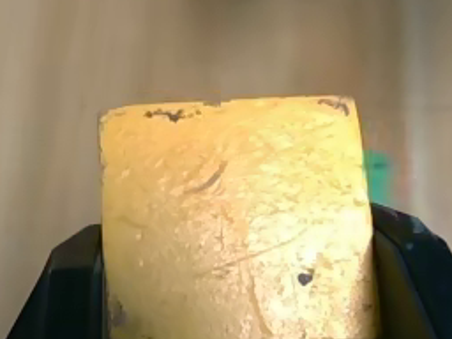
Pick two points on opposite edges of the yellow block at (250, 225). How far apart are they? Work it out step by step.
True span ≈ 4.0 cm
Opposite edges: (102, 232), (370, 220)
Span in the image = √((370 - 102)² + (232 - 220)²) = 268 px
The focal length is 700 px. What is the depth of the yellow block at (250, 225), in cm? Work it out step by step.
Distance = focal length × true span / span in the image = 700 × 4.0 / 268 = 10.4 cm
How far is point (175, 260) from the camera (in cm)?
10.5
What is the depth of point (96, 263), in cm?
10.5
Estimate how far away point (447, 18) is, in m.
0.306
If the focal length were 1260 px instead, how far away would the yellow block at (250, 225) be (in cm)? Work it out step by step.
Distance = focal length × true span / span in the image = 1260 × 4.0 / 268 = 18.8 cm
